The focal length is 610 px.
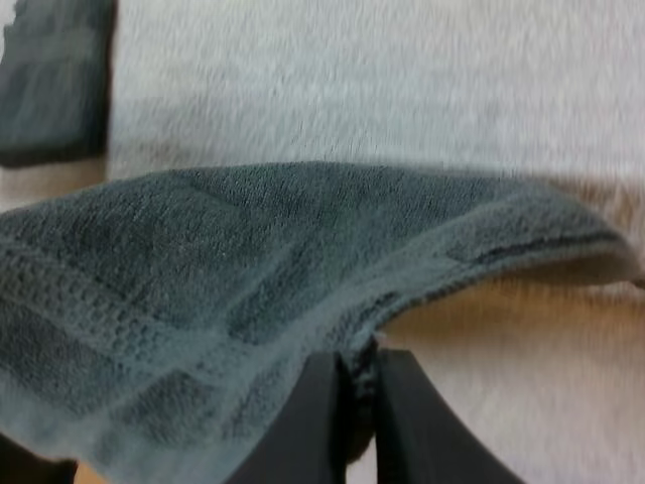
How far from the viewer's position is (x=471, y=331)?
1.087 feet

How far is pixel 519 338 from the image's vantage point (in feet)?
1.05

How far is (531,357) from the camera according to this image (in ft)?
1.04
